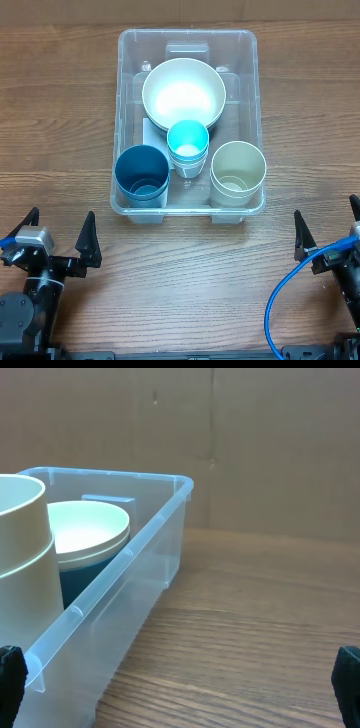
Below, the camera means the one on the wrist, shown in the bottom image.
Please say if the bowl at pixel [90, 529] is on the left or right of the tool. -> My answer: left.
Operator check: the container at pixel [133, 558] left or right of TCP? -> I'm going with left.
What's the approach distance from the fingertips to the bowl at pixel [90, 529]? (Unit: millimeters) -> That'd be 367 millimeters.
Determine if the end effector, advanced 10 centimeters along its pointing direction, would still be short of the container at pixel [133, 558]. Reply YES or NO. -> YES
